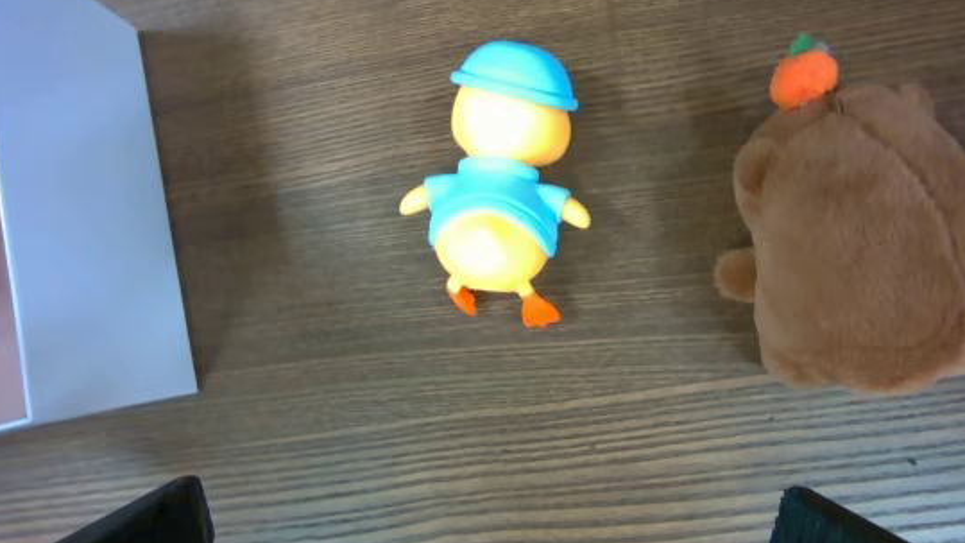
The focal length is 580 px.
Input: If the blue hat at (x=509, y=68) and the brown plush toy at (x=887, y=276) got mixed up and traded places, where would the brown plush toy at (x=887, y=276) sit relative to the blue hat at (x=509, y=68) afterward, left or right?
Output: left
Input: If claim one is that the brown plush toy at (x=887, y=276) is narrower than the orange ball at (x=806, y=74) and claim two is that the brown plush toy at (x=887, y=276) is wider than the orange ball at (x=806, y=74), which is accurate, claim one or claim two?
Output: claim two
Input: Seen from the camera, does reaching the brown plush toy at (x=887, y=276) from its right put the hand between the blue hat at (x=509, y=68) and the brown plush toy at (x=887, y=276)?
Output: no
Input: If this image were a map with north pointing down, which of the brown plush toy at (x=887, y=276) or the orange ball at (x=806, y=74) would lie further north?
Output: the brown plush toy
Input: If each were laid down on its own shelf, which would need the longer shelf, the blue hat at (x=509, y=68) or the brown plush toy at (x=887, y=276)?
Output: the brown plush toy
